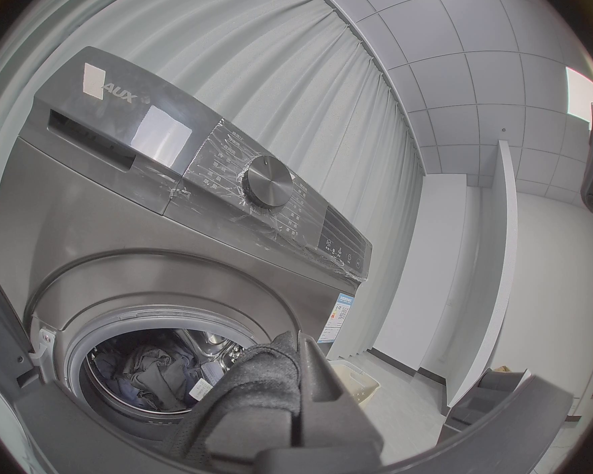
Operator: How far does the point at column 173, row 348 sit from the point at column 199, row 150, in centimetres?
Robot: It's about 53.9 centimetres.
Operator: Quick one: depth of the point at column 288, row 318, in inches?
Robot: 10.0 inches or so.
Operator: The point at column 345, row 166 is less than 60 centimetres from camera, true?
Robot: No.
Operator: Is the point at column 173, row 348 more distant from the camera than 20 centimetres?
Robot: Yes.
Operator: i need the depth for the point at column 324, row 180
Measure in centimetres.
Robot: Close to 97.0 centimetres.
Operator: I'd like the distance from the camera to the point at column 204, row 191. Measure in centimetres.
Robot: 15.0 centimetres or so.
